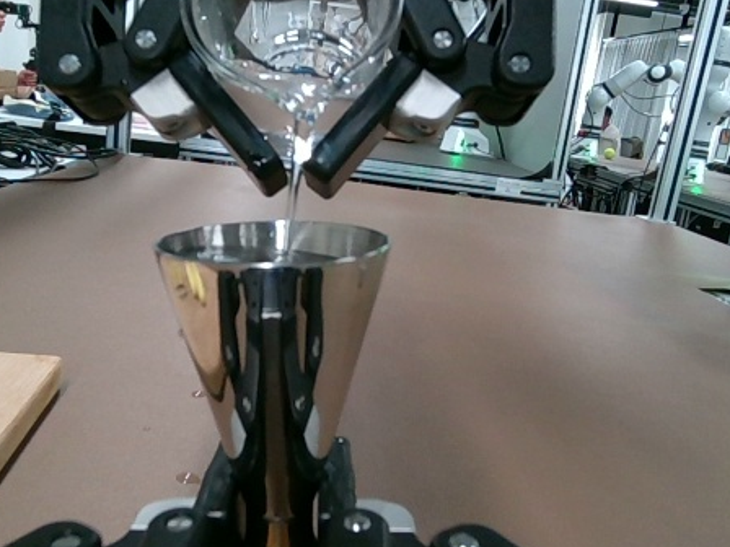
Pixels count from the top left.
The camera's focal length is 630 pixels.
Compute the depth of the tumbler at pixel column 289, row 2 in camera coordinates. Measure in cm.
The depth is 18.6 cm.
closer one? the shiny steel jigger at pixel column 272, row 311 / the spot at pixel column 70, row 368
Looks like the shiny steel jigger at pixel column 272, row 311.
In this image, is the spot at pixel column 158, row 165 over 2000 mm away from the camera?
no
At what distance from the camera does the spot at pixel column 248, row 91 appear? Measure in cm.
It's 17.6 cm away.
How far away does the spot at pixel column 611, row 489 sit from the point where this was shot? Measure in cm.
34.2 cm or so.
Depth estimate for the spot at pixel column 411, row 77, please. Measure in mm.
About 185 mm.
